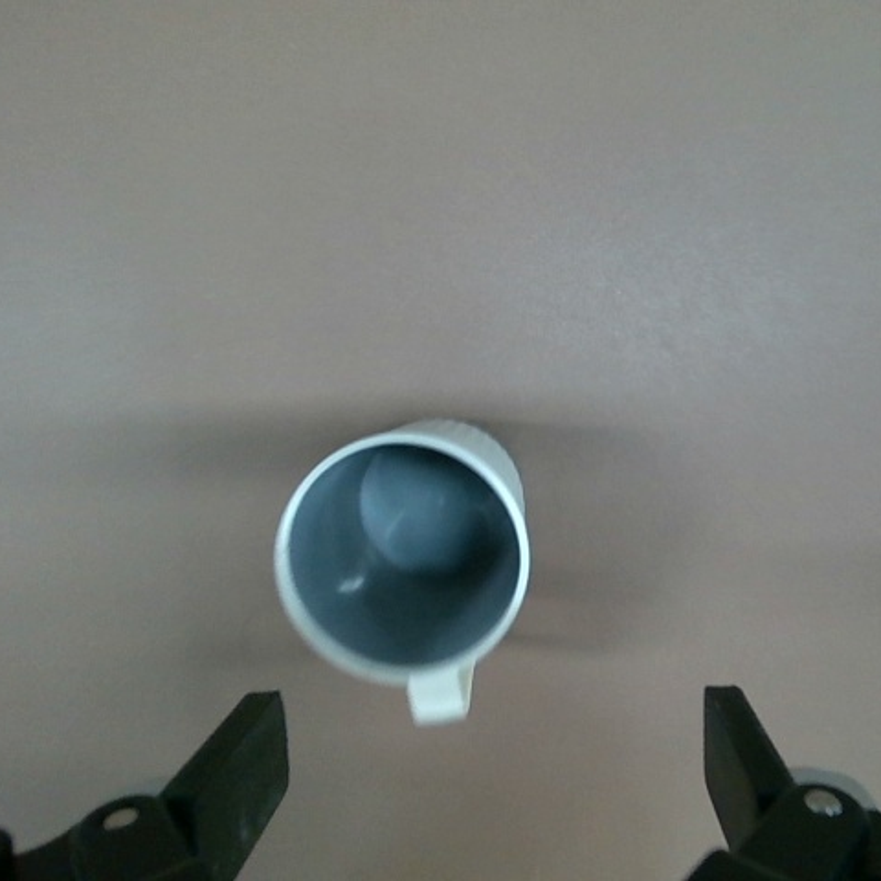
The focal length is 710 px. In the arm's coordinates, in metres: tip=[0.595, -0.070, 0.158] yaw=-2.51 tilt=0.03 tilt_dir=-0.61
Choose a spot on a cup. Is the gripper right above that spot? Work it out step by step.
Cup: pixel (401, 558)
Spot straight below the gripper: (510, 599)
Error right in the picture ≈ -0.055 m
Error up in the picture ≈ -0.009 m (measured parallel to the ground, though from here the point appears above the landing spot)
Picture right, in the arm's axes = (cos(yaw), sin(yaw)) = (cos(-2.51), sin(-2.51)) = (-0.807, -0.590)
Picture up, in the arm's axes = (-sin(yaw), cos(yaw)) = (0.590, -0.807)
Move = error right × picture right + error up × picture up = -0.055 × (-0.807, -0.590) + (-0.009) × (0.590, -0.807) = (0.039, 0.040) m
Target = tip + move = (0.595, -0.070) + (0.039, 0.040) = (0.634, -0.030) m
Length of the move = √(0.039² + 0.040²) = 0.056 m
Lined up (within 0.02 m)? 0.056 ≥ 0.02, so no
